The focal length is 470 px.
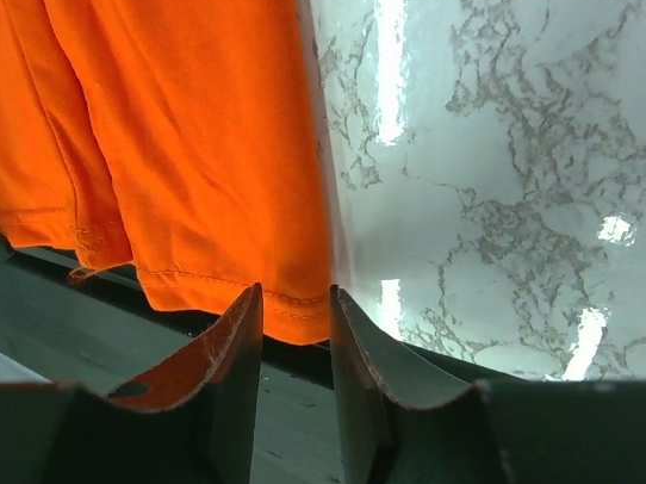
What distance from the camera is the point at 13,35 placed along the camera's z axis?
160 mm

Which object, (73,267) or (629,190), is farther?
(73,267)

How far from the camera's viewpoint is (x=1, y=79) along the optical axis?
0.180 metres

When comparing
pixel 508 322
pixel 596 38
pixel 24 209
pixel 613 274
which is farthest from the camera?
pixel 24 209

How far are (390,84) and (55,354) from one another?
319mm

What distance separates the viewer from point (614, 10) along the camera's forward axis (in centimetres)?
8.9

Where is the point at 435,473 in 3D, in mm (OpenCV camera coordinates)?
(11, 22, 46)

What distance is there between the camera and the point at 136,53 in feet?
0.467

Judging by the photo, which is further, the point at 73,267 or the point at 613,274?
the point at 73,267

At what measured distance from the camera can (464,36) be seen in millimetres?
103

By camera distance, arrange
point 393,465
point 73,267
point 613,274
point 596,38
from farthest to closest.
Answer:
point 73,267 → point 613,274 → point 596,38 → point 393,465

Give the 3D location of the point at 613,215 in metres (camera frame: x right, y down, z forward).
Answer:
(0.066, -0.006, 0.109)

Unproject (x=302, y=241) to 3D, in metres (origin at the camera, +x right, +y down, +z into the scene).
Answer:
(-0.006, 0.000, 0.143)

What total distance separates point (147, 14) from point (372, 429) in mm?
128

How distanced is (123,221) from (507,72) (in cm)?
14.9

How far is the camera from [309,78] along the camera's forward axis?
0.414ft

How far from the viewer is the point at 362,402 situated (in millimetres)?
70

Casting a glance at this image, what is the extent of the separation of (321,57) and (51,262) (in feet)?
0.748

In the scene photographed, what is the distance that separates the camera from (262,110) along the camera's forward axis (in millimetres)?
128

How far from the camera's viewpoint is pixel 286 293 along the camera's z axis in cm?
15.2

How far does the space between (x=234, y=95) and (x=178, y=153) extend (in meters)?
0.035

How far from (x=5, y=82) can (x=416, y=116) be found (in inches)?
6.60

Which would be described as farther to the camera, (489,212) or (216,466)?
(489,212)
